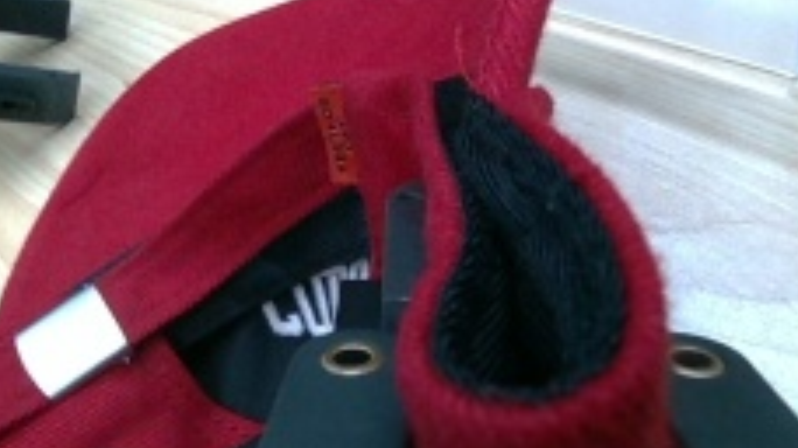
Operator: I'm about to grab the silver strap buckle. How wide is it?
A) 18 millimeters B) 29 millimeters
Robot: B) 29 millimeters
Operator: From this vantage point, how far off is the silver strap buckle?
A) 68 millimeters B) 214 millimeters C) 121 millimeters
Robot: B) 214 millimeters
